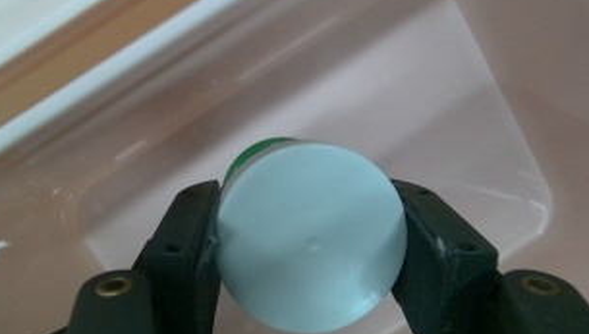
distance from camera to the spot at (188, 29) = 6.7 centimetres.
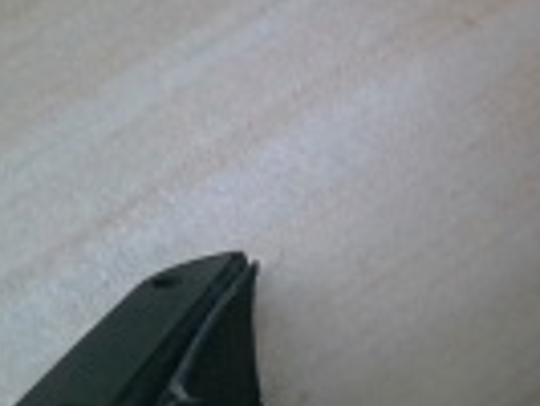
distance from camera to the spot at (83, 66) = 11.5 centimetres.
